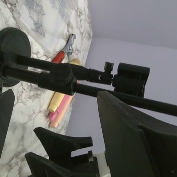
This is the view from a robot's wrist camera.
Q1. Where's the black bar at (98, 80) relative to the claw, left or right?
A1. The black bar at (98, 80) lies to the gripper's right.

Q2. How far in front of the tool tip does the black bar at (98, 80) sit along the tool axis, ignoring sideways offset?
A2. For the fingertips to be even with the black bar at (98, 80), the arm must advance 8.0 centimetres.

